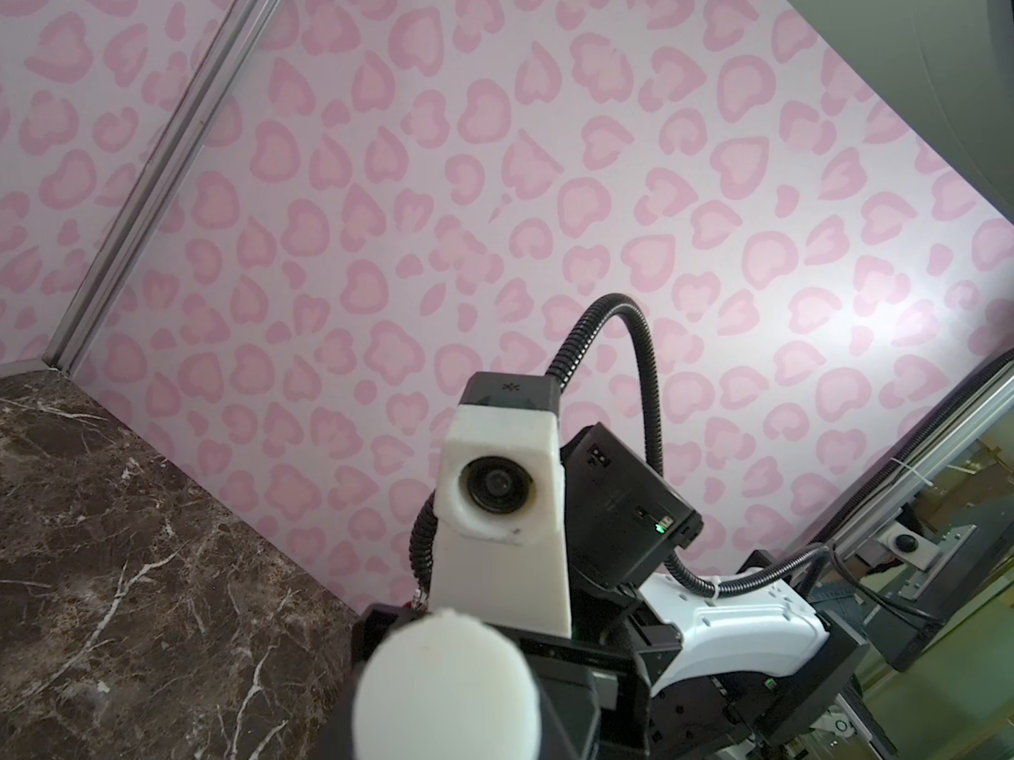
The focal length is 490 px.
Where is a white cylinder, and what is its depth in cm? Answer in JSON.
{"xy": [445, 720], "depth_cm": 6.3}
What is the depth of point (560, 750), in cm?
6.5
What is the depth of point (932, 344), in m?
0.648
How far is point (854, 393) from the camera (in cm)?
67.3
